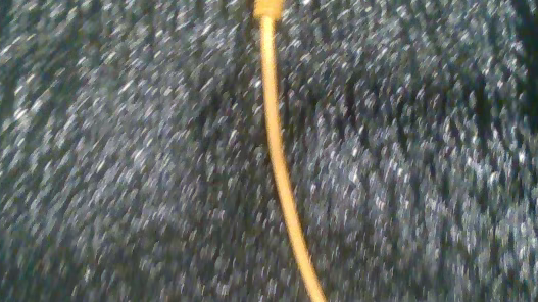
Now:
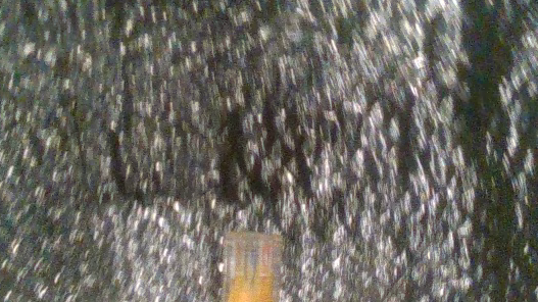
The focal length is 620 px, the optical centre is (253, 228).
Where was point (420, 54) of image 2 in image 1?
[486, 49]
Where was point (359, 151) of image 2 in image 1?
[445, 120]
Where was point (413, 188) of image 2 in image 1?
[490, 154]
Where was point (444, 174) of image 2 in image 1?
[515, 144]
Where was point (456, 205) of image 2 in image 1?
[528, 171]
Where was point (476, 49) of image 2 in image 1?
[529, 47]
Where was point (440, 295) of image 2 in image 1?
[522, 254]
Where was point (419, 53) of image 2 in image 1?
[486, 48]
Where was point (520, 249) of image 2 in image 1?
out of view
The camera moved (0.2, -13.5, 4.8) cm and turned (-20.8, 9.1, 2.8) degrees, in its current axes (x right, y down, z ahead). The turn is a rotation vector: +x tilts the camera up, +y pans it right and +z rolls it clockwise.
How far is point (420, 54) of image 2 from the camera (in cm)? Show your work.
Match in image 1: (486, 49)
Lens distortion: small
Corrected for the turn = (486, 49) rotated by (20.8, -9.1, -2.8) degrees = (396, -231)
Disparity in y = -231 - 54 = -285 px
Pixels from centre = -231 - 228 = -459 px
Depth = (focal length * move down - pixels from centre * move ahead) / disparity = (620 * (-13.5) - (-459) * 4.8) / (-285) = (-8370 - (-2203.2)) / (-285) = -6166.8 / (-285) = 21.6 cm
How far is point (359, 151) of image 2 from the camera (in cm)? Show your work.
Match in image 1: (445, 120)
Lens distortion: small
Corrected for the turn = (445, 120) rotated by (20.8, -9.1, -2.8) degrees = (348, -139)
Disparity in y = -139 - 151 = -290 px
Pixels from centre = -139 - 228 = -367 px
Depth = (focal length * move down - pixels from centre * move ahead) / disparity = (620 * (-13.5) - (-367) * 4.8) / (-290) = (-8370 - (-1761.6)) / (-290) = -6608.4 / (-290) = 22.8 cm
